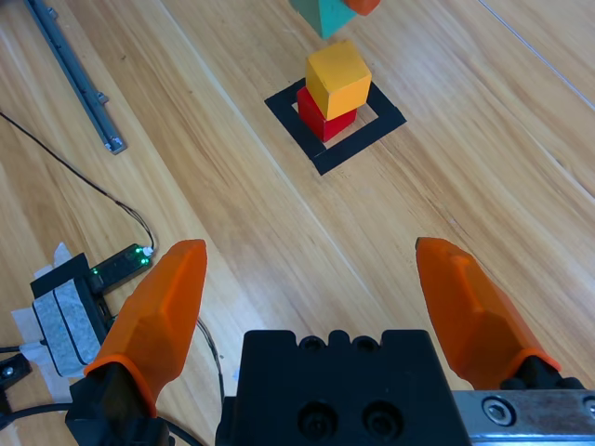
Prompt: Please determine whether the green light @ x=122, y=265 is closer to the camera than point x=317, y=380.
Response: No

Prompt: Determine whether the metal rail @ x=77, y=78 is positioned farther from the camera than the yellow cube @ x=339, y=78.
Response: Yes

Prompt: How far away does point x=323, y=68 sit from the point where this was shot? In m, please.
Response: 0.286 m

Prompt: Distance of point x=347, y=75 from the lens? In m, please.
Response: 0.283 m

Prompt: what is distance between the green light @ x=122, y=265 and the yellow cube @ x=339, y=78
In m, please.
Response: 0.245 m

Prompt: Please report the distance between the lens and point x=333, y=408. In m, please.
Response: 0.069 m

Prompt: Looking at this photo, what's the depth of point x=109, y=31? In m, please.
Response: 0.406 m

